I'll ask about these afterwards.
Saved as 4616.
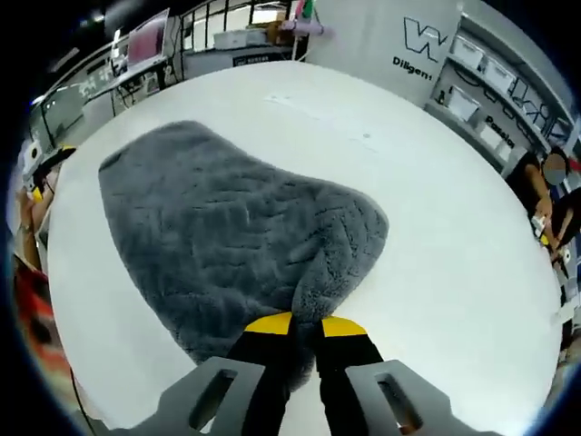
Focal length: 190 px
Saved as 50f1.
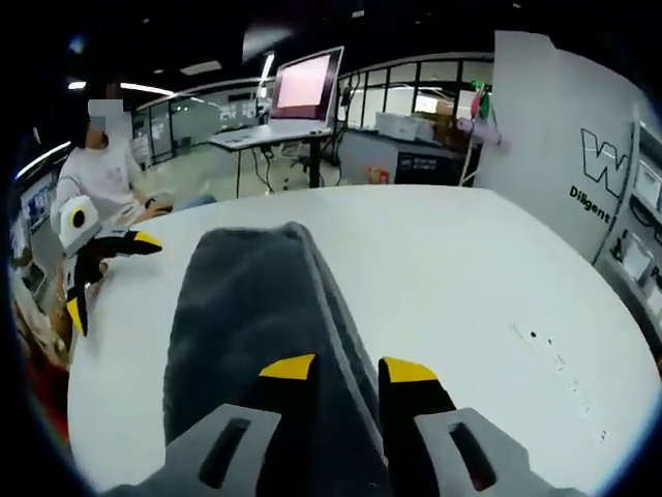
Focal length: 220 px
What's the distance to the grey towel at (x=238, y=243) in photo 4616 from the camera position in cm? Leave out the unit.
13.5
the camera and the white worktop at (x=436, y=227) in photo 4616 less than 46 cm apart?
yes
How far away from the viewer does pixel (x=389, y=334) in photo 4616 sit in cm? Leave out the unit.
13.9
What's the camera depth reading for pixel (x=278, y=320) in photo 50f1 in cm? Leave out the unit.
17.6
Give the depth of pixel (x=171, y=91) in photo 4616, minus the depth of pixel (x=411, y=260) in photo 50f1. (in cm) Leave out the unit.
11.3
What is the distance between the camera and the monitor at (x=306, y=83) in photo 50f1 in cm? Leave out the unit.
46.5
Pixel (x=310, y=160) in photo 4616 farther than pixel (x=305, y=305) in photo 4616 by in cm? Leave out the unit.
14.6
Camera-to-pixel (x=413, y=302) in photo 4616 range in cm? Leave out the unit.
15.7
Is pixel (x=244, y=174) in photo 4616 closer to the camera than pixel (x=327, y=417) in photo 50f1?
no
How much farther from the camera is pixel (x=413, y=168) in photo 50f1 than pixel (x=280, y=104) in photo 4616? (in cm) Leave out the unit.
158.6
